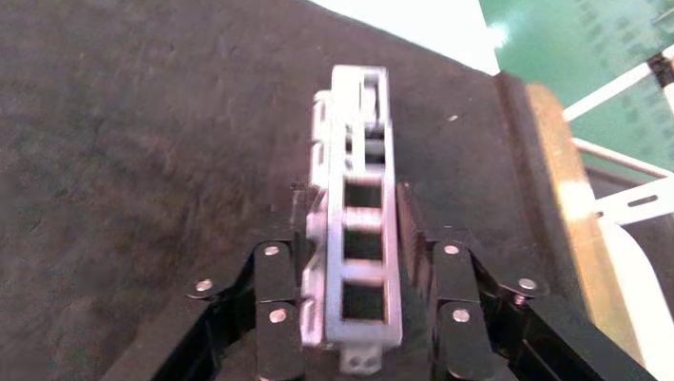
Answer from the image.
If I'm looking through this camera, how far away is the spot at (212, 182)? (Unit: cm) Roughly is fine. Its depth is about 16cm.
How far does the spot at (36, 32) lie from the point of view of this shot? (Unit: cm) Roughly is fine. Somewhere near 15cm.
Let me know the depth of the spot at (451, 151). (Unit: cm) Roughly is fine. Approximately 24cm.
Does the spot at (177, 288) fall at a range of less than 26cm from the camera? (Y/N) Y
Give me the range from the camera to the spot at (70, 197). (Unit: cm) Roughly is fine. The camera is 13cm from the spot at (70, 197).
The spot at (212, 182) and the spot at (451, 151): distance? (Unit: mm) Somewhere around 143mm.
